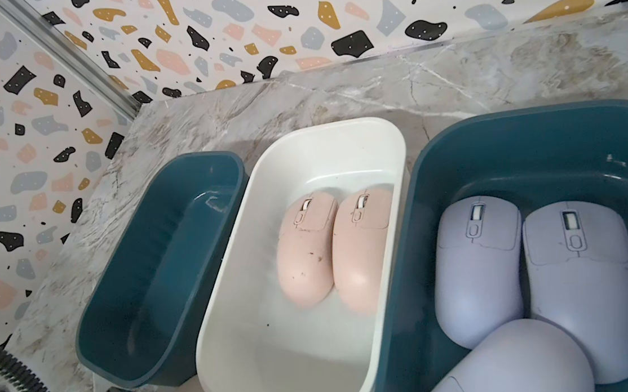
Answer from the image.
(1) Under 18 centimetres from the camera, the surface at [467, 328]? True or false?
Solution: false
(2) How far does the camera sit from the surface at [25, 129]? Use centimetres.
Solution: It's about 66.4 centimetres away.
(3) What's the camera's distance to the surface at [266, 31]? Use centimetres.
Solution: 54.6 centimetres, roughly.
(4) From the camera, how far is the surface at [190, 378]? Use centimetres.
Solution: I'd say 36.1 centimetres.
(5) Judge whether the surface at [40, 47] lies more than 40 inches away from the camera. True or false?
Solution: false
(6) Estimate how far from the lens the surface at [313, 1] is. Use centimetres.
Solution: It's roughly 48.3 centimetres from the lens.
